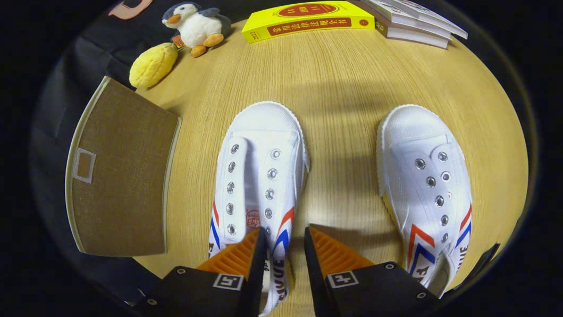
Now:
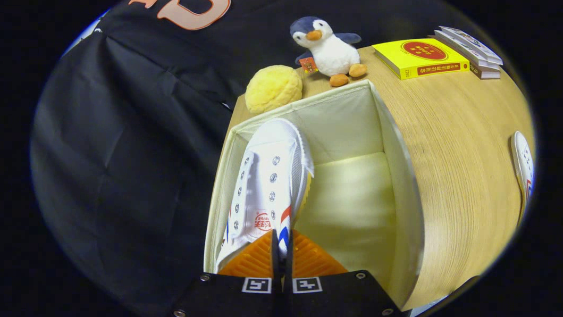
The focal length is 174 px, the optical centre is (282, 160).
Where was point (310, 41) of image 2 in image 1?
[172, 24]
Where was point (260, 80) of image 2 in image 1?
[136, 61]
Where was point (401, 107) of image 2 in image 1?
[221, 73]
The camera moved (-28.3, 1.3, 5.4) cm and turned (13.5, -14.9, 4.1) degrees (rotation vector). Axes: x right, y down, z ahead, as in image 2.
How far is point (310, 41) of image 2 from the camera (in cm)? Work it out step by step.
Same point in image 1: (172, 24)
Lens distortion: too large to triangulate
Depth by eye ~ 30.4 cm
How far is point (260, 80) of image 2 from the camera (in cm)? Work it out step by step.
Same point in image 1: (136, 61)
Lens distortion: too large to triangulate
Depth by eye ~ 38.5 cm
